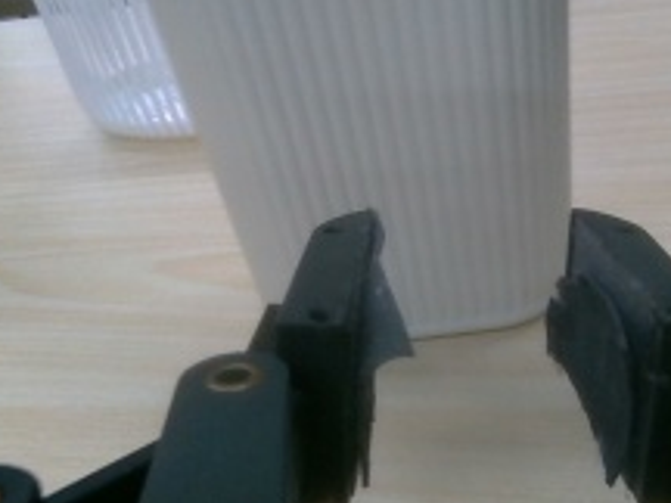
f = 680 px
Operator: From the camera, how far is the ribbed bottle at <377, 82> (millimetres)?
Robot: Approximately 156 millimetres
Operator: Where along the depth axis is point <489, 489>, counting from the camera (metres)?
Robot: Approximately 0.162 metres
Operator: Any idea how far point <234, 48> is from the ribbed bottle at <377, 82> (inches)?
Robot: Approximately 1.3 inches
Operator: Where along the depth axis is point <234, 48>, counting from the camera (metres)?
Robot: Approximately 0.154 metres
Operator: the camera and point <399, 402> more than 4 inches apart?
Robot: Yep
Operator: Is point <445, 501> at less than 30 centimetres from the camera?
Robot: Yep
